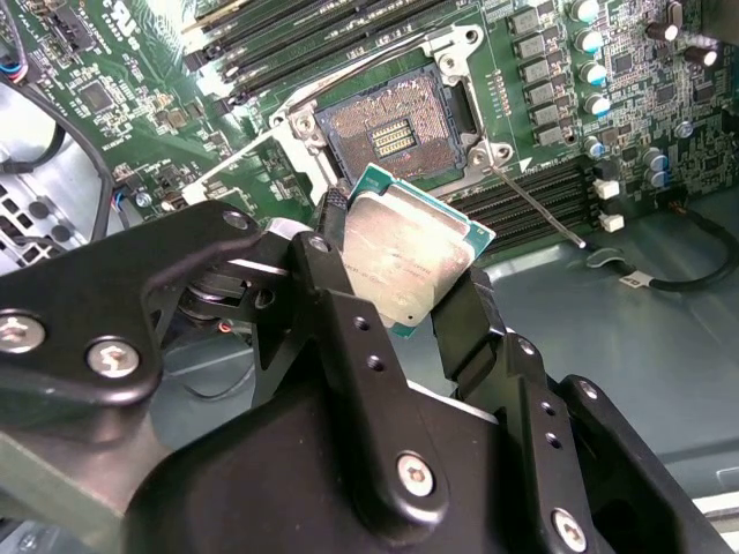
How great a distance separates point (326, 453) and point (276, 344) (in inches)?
1.95

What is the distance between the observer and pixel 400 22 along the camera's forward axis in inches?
7.48

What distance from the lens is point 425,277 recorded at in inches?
5.82

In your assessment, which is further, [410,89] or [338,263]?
[410,89]

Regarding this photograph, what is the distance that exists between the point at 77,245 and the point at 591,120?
0.29 m

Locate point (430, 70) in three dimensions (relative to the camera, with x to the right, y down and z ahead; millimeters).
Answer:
(27, -89, 199)

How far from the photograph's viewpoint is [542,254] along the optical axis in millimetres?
256

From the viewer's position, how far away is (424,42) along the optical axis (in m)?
0.19

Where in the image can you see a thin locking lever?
(537,208)

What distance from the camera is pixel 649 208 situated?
23.9 centimetres

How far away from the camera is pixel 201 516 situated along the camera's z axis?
5.4 cm

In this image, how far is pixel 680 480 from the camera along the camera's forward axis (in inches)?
5.97

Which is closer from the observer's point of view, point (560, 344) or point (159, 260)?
point (159, 260)

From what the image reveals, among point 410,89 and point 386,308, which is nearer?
point 386,308

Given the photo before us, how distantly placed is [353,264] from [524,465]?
8.3cm

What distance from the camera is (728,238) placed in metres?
0.20

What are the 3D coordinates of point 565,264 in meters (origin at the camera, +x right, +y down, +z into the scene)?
(0.107, -0.005, 0.247)

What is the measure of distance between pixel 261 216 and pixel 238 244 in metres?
0.15
